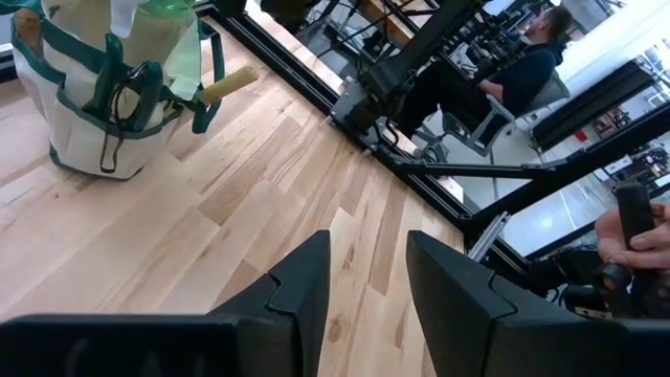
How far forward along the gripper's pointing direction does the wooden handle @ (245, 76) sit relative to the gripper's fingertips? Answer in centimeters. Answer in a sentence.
Looking down the gripper's axis, the fingertips are behind the wooden handle @ (245, 76) by 26.3 centimeters.
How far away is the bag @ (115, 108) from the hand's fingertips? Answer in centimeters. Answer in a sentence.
Distance from the claw tips to the bag @ (115, 108) is estimated at 28.5 centimeters.
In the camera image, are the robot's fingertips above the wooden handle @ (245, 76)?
No.
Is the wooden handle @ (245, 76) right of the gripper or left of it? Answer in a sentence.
For alignment with the wooden handle @ (245, 76), the direction of travel is left.
